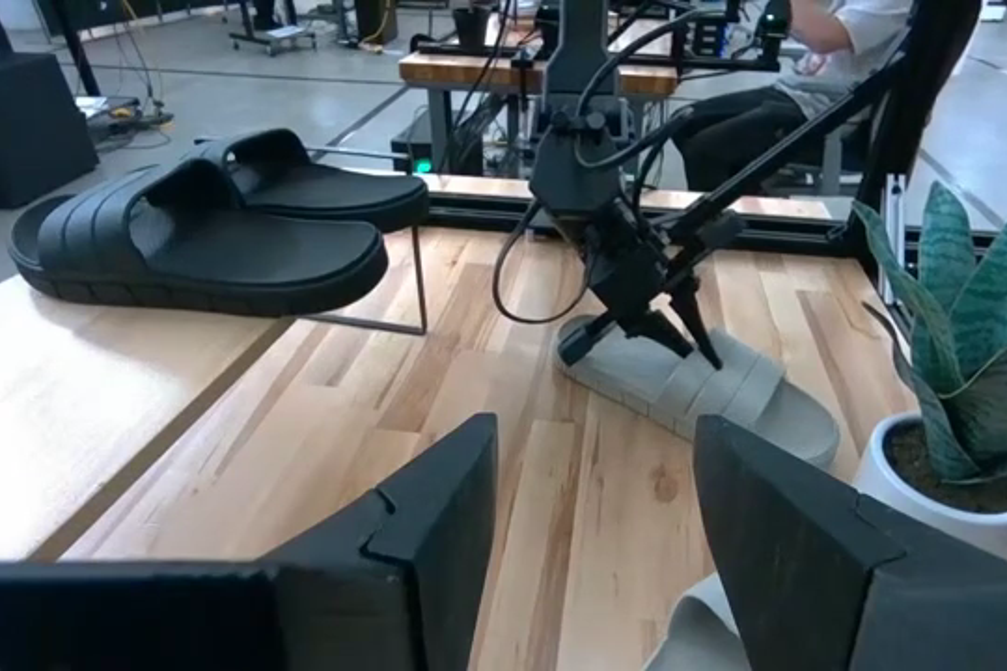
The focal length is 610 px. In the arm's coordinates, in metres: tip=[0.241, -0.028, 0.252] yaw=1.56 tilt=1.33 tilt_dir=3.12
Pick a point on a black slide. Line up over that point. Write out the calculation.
Black slide: pixel (144, 243)
Going straight down, the gripper lands: below the image
Error right in the image ≈ -0.261 m
Error up in the image ≈ 0.261 m
Image right, in the arm's axes = (cos(yaw), sin(yaw)) = (cos(1.56), sin(1.56)) = (0.011, 1.000)
Image up, in the arm's axes = (-sin(yaw), cos(yaw)) = (-1.000, 0.011)
Move = error right * image right + error up * image up = -0.261 * (0.011, 1.000) + 0.261 * (-1.000, 0.011) = (-0.264, -0.258) m
Target = tip + move = (0.241, -0.028) + (-0.264, -0.258) = (-0.023, -0.286) m
Distance to move = sqrt((-0.264)^2 + (-0.258)^2) = 0.369 m
Lined up to begin with (within 0.02 m)? 0.369 >= 0.02, so no
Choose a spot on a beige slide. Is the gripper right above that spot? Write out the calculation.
Beige slide: pixel (670, 388)
Going straight down, the gripper lands: below the image
Error right in the image ≈ 0.088 m
Error up in the image ≈ 0.299 m
Image right, in the arm's axes = (cos(yaw), sin(yaw)) = (cos(1.56), sin(1.56)) = (0.011, 1.000)
Image up, in the arm's axes = (-sin(yaw), cos(yaw)) = (-1.000, 0.011)
Move = error right * image right + error up * image up = 0.088 * (0.011, 1.000) + 0.299 * (-1.000, 0.011) = (-0.298, 0.091) m
Target = tip + move = (0.241, -0.028) + (-0.298, 0.091) = (-0.057, 0.063) m
Distance to move = sqrt((-0.298)^2 + 0.091^2) = 0.312 m
Lined up (within 0.02 m)? 0.312 >= 0.02, so no
